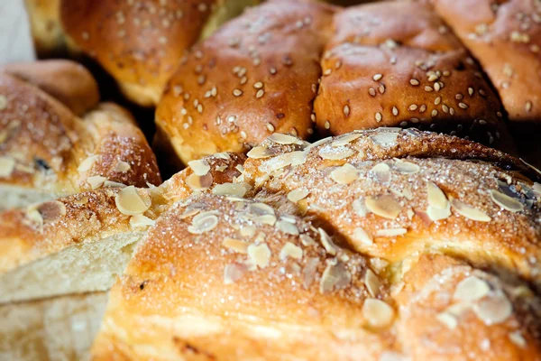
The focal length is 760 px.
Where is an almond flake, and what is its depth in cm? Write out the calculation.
Pixel: (469, 211)
Edge pixels: (451, 202), (490, 220)
Size in pixels = √((490 − 451)² + (220 − 202)²) = 43 px
Physical size ≈ 1.7 cm
Distance from the camera = focal length × physical size ÷ size in pixels = 760 × 1.7 ÷ 43 = 30.0 cm
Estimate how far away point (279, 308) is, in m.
0.287
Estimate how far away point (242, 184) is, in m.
0.343
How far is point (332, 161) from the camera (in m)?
0.334
